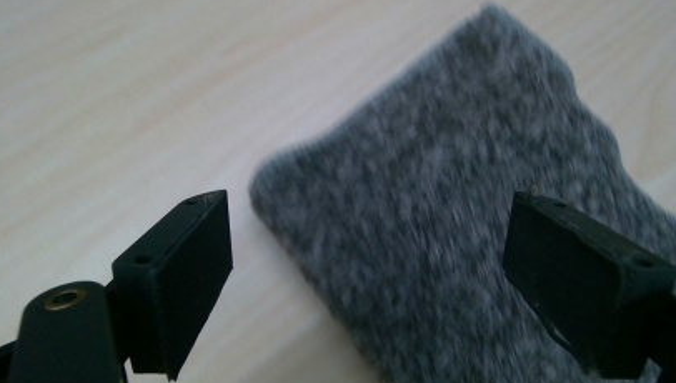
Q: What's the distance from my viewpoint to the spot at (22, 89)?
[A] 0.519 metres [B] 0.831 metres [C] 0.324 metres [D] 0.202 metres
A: [D] 0.202 metres
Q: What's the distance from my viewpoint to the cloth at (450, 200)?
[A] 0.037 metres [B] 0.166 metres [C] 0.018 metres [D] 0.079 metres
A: [B] 0.166 metres
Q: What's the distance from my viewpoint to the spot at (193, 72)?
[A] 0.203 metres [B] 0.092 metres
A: [A] 0.203 metres
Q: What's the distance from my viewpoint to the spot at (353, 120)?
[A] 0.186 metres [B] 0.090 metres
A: [A] 0.186 metres
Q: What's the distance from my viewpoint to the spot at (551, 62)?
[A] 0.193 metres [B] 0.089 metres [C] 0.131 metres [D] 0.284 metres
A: [A] 0.193 metres
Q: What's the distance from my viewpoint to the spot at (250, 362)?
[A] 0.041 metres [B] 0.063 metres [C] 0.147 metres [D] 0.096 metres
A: [C] 0.147 metres
